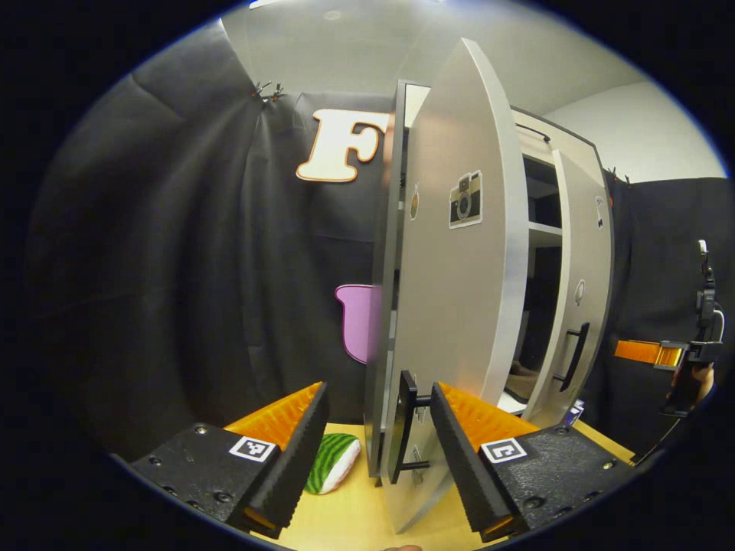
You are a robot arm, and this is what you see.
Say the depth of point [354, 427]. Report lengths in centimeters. approx. 66.8 cm
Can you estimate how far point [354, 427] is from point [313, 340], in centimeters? approx. 38.0 cm
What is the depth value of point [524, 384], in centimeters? approx. 42.8 cm
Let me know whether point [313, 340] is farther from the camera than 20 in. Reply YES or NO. YES
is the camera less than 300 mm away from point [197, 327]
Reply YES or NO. NO
